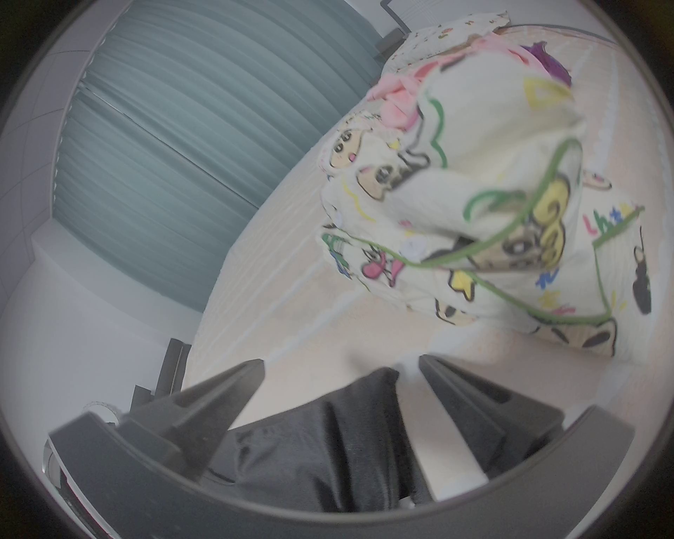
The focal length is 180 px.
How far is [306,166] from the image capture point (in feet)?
2.21

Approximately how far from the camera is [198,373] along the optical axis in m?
0.42

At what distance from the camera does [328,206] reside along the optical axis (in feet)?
0.54

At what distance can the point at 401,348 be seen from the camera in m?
0.11

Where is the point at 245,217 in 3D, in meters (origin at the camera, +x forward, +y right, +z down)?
(1.456, -0.794, -0.460)

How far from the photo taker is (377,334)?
0.12m

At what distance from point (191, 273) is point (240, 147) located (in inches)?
56.65

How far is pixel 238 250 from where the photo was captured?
85.3 centimetres

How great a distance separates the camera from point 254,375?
0.08 meters

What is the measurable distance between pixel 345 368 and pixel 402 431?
0.06 metres

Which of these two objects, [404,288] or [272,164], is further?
[272,164]

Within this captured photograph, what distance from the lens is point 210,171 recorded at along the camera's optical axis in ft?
3.72

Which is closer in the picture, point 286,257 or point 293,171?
point 286,257

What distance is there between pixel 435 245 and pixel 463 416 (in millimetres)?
73

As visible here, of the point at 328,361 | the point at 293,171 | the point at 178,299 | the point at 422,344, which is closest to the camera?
the point at 422,344

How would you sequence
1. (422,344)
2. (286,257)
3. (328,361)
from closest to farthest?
(422,344) → (328,361) → (286,257)

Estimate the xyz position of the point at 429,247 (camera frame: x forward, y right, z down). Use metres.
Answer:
(0.080, 0.044, -0.010)

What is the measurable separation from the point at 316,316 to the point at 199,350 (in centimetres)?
65.9

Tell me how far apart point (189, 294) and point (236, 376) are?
99.55 inches

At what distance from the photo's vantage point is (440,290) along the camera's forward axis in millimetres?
82

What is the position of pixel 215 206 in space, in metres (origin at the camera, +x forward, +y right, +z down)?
(1.340, -1.041, -0.540)

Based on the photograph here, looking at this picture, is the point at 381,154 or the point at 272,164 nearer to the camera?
the point at 381,154

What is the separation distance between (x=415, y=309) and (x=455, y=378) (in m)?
0.05
